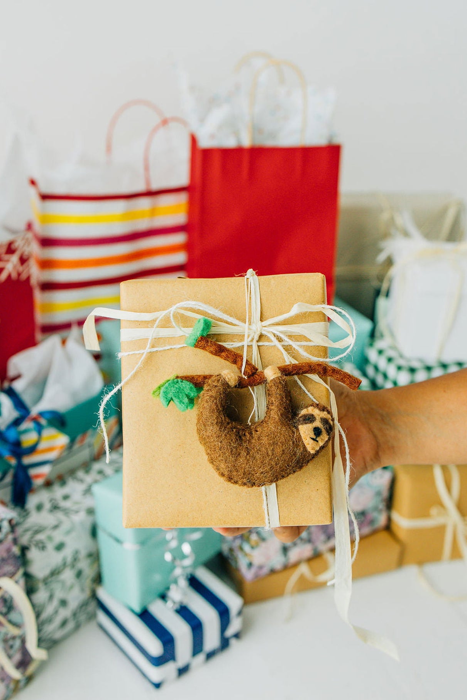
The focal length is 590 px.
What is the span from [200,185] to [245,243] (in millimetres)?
132

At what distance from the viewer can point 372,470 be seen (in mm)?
733

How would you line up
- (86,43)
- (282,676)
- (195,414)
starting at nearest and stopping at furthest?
(195,414)
(282,676)
(86,43)

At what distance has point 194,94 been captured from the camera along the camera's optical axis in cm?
105

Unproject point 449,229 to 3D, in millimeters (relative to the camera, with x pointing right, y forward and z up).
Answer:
(547, 1500, 306)

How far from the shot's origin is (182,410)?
52cm

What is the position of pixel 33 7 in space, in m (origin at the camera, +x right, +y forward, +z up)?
(-0.38, 1.13, 0.65)

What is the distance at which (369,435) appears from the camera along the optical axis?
2.39ft

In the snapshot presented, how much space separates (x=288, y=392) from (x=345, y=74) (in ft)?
4.08

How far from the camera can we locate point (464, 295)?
1.17m

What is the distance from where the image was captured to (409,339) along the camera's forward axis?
1.20m

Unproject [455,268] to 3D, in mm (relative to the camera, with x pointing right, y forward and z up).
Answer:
(435, 1163, 160)

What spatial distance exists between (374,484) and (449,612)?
0.27 meters

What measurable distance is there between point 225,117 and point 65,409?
0.58 m

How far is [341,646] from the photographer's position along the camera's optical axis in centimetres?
101

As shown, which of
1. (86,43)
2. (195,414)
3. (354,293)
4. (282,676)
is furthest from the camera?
(354,293)

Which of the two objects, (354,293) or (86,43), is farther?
(354,293)

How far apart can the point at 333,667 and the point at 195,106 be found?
99cm

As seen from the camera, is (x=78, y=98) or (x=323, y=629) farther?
(x=78, y=98)

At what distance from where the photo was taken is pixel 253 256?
1125 millimetres

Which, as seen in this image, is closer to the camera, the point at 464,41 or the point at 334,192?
the point at 334,192

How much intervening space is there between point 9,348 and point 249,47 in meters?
0.87

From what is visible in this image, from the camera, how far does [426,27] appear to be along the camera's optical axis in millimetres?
1563
